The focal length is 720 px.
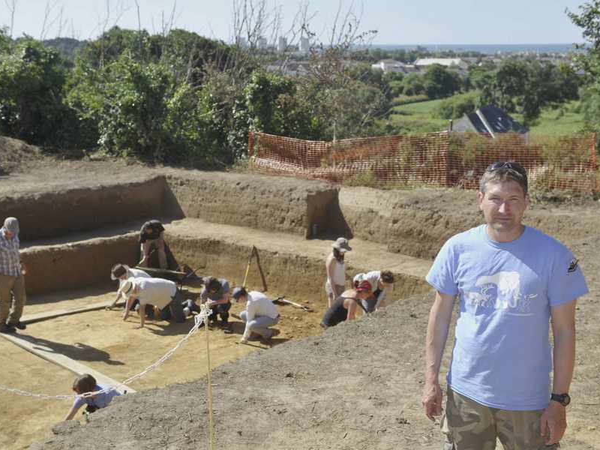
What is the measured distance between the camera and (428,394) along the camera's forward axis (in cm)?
368

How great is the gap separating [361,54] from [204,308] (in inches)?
867

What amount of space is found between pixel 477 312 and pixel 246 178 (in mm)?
12514

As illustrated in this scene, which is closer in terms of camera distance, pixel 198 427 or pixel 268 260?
pixel 198 427

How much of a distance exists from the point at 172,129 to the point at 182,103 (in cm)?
79

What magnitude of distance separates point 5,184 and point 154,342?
7.26m

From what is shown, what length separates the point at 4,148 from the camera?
1841 cm

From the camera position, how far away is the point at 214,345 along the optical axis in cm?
1110

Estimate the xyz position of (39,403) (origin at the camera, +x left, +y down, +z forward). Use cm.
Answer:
(311, 213, 861)

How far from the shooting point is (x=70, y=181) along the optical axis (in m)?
16.1

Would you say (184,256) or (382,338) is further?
(184,256)

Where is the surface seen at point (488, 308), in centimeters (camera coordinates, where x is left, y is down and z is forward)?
(-91, 40, 349)

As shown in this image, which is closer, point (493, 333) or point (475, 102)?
point (493, 333)

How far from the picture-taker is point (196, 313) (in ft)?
40.0

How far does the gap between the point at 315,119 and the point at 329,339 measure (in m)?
12.9

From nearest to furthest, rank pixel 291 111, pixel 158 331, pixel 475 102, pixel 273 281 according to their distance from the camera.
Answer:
pixel 158 331, pixel 273 281, pixel 291 111, pixel 475 102

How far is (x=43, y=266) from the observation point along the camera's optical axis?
13423 mm

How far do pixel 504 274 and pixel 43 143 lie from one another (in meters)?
18.8

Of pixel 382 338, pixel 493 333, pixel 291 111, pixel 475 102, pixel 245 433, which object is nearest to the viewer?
pixel 493 333

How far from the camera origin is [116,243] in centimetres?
1444

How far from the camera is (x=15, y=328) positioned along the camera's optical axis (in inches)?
437

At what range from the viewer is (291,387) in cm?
636

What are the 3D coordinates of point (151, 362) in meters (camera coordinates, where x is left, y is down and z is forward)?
(2.11, 1.96, 10.27)
